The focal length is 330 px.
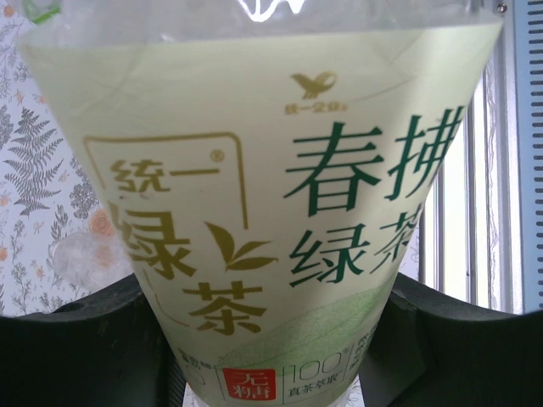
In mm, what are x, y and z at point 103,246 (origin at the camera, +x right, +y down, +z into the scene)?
(-211, 54, 422)

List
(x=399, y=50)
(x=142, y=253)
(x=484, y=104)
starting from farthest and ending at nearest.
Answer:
(x=484, y=104)
(x=142, y=253)
(x=399, y=50)

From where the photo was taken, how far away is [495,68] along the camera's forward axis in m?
0.347

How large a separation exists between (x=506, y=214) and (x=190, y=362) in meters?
0.357

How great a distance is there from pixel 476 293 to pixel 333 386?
30.7 cm

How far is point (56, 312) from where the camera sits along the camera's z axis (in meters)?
0.069

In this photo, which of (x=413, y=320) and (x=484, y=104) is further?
(x=484, y=104)

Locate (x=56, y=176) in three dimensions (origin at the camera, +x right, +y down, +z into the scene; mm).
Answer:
(-289, -37, 450)

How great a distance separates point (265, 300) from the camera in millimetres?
63

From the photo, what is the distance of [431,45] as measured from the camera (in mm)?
42

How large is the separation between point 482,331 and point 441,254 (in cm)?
32.2

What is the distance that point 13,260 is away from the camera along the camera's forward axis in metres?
0.449

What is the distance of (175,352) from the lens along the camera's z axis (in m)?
0.087

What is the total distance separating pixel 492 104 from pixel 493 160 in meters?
0.060

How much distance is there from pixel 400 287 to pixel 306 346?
3.5 centimetres

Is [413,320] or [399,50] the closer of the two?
[399,50]

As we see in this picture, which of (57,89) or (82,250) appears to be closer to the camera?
(57,89)

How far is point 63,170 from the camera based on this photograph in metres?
0.449

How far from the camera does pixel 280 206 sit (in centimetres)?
5.2

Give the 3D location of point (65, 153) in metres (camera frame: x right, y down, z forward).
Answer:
(-0.277, -0.070, 0.451)

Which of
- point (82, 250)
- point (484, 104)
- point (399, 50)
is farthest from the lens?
point (82, 250)

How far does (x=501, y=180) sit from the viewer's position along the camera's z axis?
333mm

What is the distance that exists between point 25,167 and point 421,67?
0.556 meters
